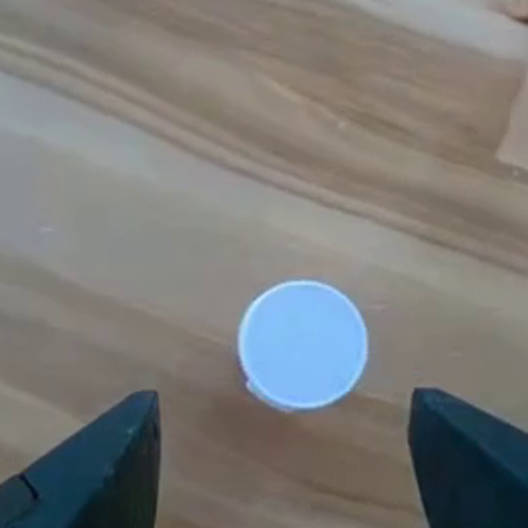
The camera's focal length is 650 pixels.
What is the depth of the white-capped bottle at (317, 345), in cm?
12.9
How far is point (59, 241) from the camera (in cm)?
19.9
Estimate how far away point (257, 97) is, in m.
0.204
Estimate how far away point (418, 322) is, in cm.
19.6
